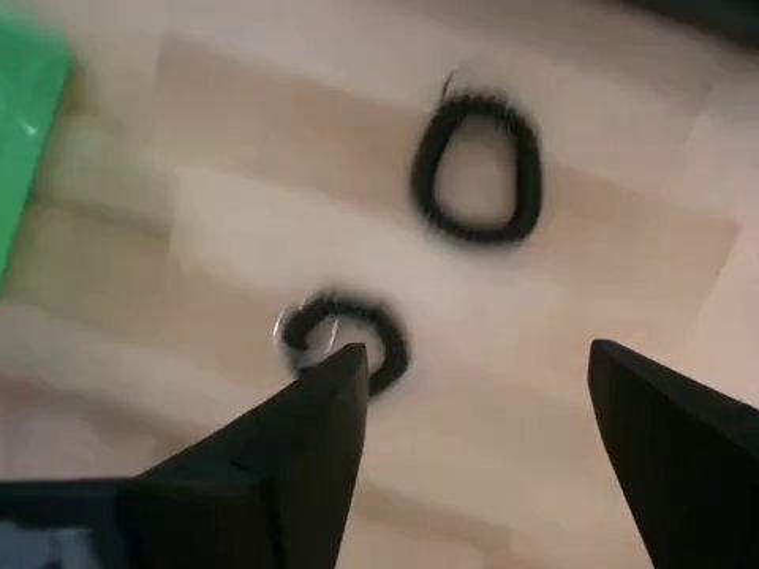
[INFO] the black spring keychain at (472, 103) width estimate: 49 mm
